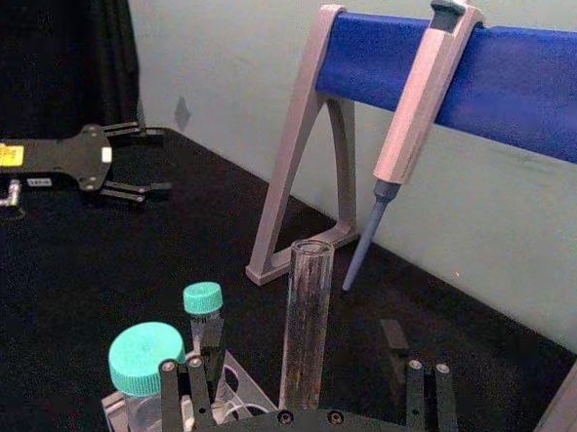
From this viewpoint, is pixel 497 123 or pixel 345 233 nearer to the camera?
pixel 497 123

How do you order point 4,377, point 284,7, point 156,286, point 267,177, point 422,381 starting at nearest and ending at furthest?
1. point 422,381
2. point 4,377
3. point 156,286
4. point 284,7
5. point 267,177

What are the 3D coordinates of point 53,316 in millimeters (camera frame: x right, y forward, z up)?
(-220, 357, -94)

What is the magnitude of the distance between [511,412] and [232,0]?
0.618m

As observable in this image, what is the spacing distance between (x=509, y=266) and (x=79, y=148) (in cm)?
43.1

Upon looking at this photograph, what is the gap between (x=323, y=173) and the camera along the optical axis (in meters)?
0.546

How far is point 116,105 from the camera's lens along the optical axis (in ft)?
3.023

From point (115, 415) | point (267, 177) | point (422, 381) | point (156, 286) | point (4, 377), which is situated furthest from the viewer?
point (267, 177)

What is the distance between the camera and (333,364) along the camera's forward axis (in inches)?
13.15

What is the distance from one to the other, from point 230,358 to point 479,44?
257mm

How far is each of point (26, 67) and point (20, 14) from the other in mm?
102

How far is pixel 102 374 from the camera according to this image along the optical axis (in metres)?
0.306

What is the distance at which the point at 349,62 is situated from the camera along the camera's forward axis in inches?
12.56

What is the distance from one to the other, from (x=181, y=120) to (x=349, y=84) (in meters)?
0.580

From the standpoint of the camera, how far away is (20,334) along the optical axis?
0.336 metres

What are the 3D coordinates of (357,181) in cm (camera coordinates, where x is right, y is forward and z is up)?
(9.0, 49.8, 4.4)

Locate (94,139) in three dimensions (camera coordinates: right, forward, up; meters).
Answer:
(-0.185, 0.361, 0.073)

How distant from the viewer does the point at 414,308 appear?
0.398m

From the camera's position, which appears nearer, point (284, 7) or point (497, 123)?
point (497, 123)

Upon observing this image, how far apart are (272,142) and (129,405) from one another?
47.9 centimetres

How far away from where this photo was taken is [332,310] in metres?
0.389

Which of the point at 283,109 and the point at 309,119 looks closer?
the point at 309,119

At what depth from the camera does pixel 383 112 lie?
44.4cm
